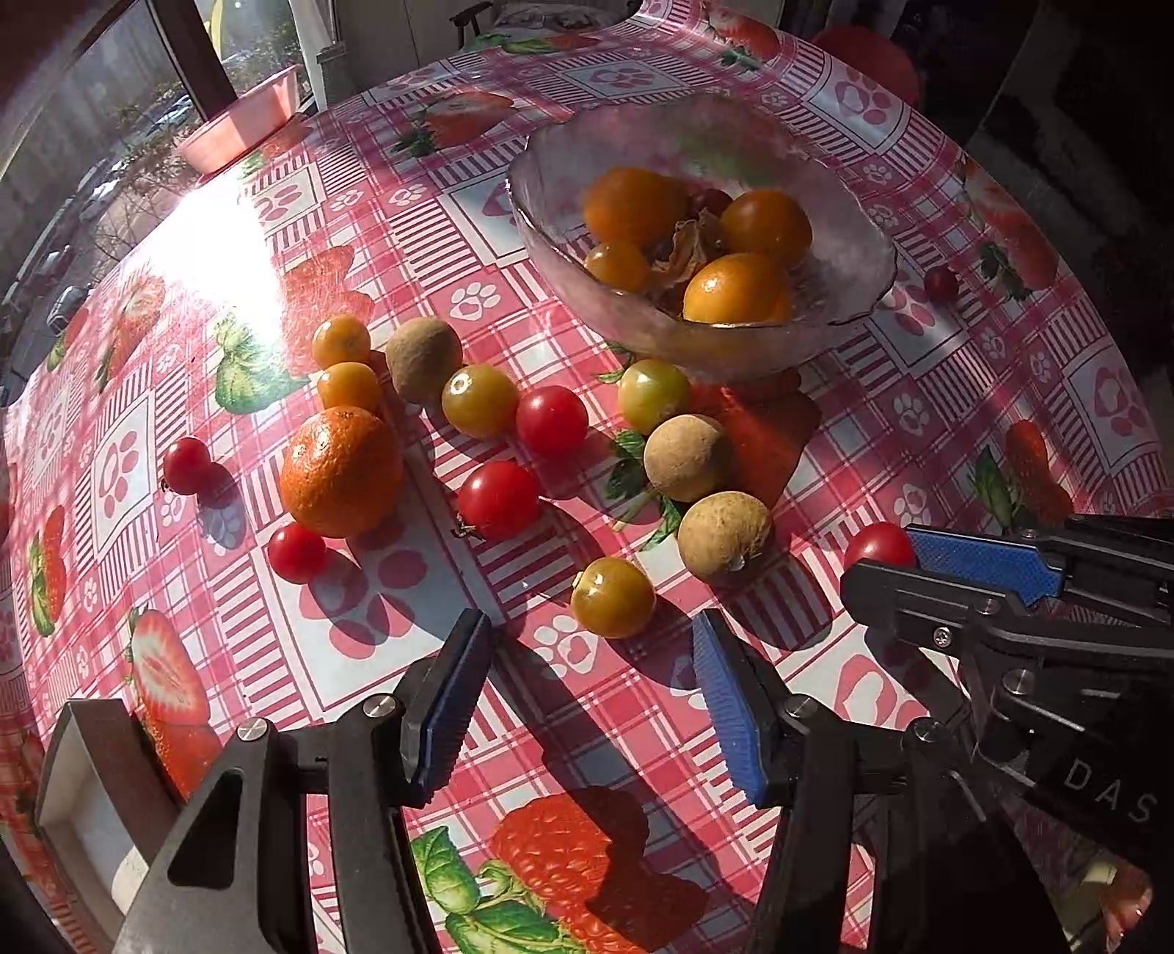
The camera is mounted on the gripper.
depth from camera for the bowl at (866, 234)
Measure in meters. 0.118
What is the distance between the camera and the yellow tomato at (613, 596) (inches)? 4.4
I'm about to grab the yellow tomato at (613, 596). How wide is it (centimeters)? 2.2
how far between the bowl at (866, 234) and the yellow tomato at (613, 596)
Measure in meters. 0.150
